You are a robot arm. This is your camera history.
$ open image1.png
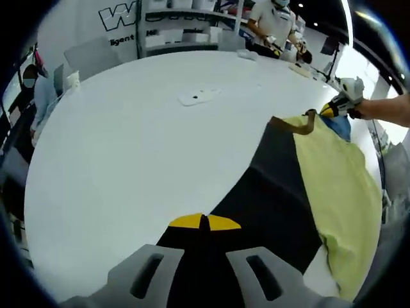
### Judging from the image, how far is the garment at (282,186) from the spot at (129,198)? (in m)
0.175

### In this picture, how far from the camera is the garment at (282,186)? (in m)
0.143

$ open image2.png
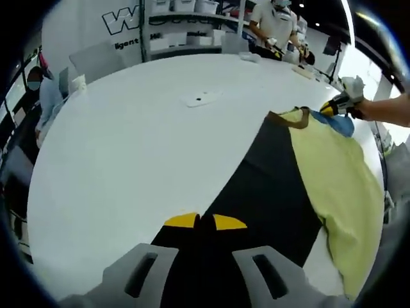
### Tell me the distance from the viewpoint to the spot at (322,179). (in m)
0.154

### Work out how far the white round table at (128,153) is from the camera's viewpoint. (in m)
0.171

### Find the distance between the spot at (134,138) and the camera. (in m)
0.191

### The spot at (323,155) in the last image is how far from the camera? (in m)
0.187

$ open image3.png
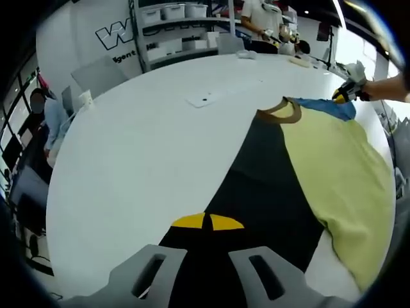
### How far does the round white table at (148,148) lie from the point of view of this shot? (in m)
0.207

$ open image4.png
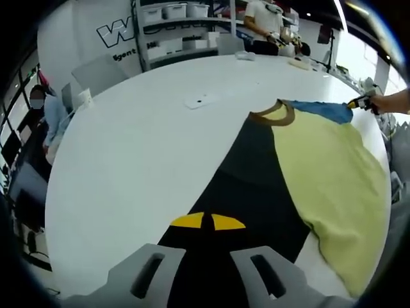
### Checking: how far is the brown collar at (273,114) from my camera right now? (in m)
0.253

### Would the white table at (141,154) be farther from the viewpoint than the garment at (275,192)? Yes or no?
yes

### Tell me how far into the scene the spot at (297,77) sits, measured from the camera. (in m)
0.496

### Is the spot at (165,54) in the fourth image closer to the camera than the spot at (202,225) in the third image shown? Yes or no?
no

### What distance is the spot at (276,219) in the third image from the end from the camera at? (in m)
0.122

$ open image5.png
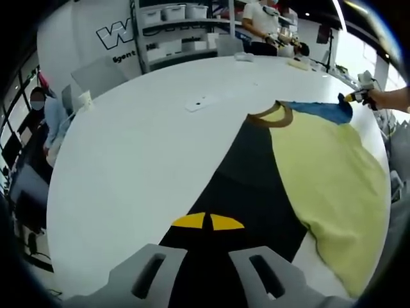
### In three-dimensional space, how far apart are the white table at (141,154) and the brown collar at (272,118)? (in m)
0.262

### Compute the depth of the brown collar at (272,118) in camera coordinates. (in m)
0.252

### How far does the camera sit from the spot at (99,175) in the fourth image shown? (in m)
0.180

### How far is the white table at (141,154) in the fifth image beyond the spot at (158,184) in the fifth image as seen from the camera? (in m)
0.040

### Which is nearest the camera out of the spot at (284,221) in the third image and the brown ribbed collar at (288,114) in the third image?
spot at (284,221) in the third image

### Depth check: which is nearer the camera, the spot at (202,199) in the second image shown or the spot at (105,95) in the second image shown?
spot at (202,199) in the second image shown

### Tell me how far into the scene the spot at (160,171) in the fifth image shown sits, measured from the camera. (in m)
0.189

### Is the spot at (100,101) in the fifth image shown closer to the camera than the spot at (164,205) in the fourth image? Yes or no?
no

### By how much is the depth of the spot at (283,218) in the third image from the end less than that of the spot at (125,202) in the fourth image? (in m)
0.033

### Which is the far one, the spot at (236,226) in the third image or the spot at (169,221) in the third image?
spot at (169,221) in the third image

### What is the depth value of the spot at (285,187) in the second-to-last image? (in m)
0.151

